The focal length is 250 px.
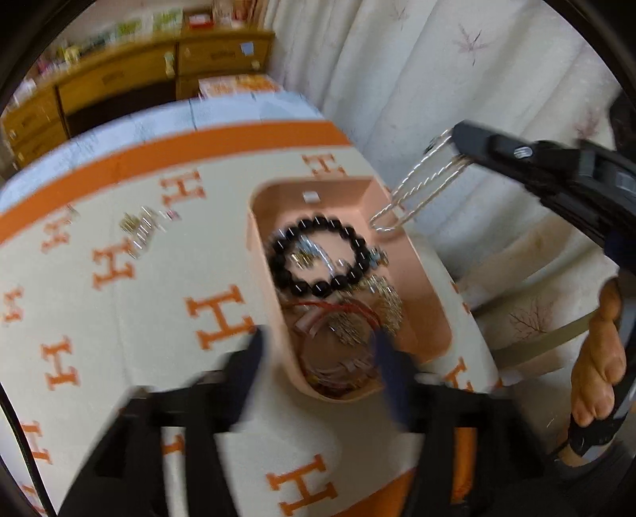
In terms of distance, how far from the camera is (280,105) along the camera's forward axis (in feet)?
1.17

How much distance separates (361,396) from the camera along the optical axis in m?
0.13

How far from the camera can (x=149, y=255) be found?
0.18m

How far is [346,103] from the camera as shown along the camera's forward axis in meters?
0.47

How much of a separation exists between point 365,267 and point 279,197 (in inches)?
3.91

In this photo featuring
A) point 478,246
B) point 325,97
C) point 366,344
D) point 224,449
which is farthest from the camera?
point 325,97

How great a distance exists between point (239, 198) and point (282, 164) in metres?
0.08

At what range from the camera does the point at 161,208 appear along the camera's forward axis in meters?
0.20

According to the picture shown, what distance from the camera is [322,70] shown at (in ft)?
1.66

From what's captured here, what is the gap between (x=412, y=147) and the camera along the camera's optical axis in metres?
0.35

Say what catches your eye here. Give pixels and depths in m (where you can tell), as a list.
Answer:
- red cord bracelet (334, 308)
- pink box (262, 255): 0.160 m
- pearl necklace (421, 187)
- black bead bracelet (318, 220)

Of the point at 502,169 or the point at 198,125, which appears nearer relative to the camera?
the point at 502,169

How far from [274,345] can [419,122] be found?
0.37 metres

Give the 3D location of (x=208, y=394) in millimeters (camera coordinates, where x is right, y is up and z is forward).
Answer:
(-35, -41, 67)

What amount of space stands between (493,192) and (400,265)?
17.2 cm

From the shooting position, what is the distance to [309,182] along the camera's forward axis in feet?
0.70

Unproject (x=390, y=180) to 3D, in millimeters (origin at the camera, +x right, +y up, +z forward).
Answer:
(137, 167, 422)

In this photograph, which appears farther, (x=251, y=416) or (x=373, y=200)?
(x=373, y=200)
